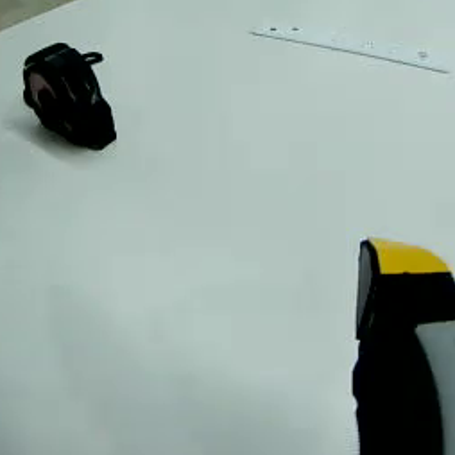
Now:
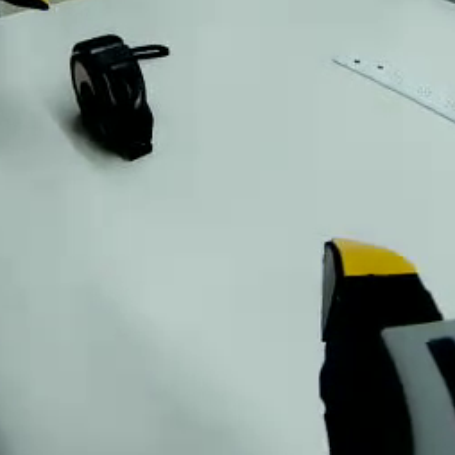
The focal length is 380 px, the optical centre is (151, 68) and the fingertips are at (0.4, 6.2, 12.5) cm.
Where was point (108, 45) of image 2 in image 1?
[58, 51]
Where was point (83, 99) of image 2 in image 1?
[42, 107]
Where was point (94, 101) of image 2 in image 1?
[54, 104]
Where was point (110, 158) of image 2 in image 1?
[77, 152]
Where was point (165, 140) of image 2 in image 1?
[125, 127]
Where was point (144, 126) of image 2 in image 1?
[104, 117]
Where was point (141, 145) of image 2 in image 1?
[106, 135]
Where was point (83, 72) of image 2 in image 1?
[40, 80]
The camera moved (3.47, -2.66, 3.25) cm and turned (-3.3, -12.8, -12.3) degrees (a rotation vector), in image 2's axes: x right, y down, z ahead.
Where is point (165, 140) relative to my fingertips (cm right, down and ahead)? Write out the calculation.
In image 1: (125, 127)
Lens distortion: small
Corrected for the turn = (125, 127) rotated by (3.3, 12.8, 12.3) degrees = (200, 107)
Parallax in x = 200 - 165 = 35 px
Pixels from centre = 200 - 151 = 49 px
Depth = (focal length × move right - pixels from centre × move ahead) / parallax = (380 × 3.47 - 49 × 3.25) / 35 = (1318.6 - 159.25) / 35 = 1159.35 / 35 = 33.1 cm
Right of the camera = (x - centre x) × depth / focal length = (165 - 151) × 33.1 / 380 = 1.2 cm
Down from the camera = (y - centre y) × depth / focal length = (140 - 68) × 33.1 / 380 = 6.3 cm
From the fingertips = (right, down, depth) - fingertips = (1.2, 6.3, 33.1) - (0.4, 6.2, 12.5) = (0.8, 0.1, 20.6) cm
Between the fingers? no
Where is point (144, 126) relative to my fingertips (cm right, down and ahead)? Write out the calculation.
In image 1: (104, 117)
Lens distortion: small
Corrected for the turn = (104, 117) rotated by (3.3, 12.8, 12.3) degrees = (182, 93)
Parallax in x = 182 - 144 = 38 px
Pixels from centre = 182 - 151 = 31 px
Depth = (focal length × move right - pixels from centre × move ahead) / parallax = (380 × 3.47 - 31 × 3.25) / 38 = (1318.6 - 100.75) / 38 = 1217.85 / 38 = 32.0 cm
Right of the camera = (x - centre x) × depth / focal length = (144 - 151) × 32.0 / 380 = -0.6 cm
Down from the camera = (y - centre y) × depth / focal length = (126 - 68) × 32.0 / 380 = 4.9 cm
From the fingertips = (right, down, depth) - fingertips = (-0.6, 4.9, 32.0) - (0.4, 6.2, 12.5) = (-1.0, -1.3, 19.5) cm
Between the fingers? no
